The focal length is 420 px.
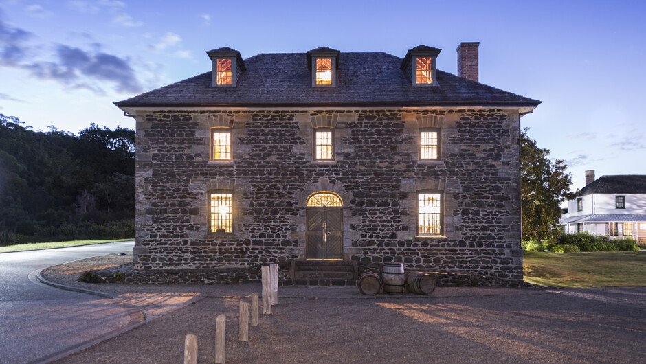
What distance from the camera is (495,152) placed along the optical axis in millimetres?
15133

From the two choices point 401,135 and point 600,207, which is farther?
point 600,207

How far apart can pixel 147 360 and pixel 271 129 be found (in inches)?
403

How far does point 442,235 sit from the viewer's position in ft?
49.5

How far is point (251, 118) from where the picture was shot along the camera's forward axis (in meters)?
15.4

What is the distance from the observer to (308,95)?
1564 cm

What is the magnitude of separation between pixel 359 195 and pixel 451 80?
6.18 metres

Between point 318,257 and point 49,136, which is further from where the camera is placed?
point 49,136

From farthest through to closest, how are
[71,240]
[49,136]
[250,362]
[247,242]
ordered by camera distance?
[49,136] > [71,240] > [247,242] > [250,362]

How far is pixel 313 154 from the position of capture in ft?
50.5

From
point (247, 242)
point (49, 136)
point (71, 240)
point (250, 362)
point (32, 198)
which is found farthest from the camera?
point (49, 136)

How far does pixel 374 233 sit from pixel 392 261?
3.87 ft

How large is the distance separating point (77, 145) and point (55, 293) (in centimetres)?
5964

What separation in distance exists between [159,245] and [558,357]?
506 inches

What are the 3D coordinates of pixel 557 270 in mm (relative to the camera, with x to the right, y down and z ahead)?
(10236, 3863, 18422)

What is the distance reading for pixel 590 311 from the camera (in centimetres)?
990

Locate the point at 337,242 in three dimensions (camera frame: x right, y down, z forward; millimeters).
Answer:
(514, 2218, 15359)

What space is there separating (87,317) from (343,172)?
30.0ft

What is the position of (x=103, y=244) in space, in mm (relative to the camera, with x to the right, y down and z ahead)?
(-15519, 4396, 29766)

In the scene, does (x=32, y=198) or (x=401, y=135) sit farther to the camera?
(x=32, y=198)

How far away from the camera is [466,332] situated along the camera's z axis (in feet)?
25.7

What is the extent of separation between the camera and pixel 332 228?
50.4ft

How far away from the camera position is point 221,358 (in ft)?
19.2
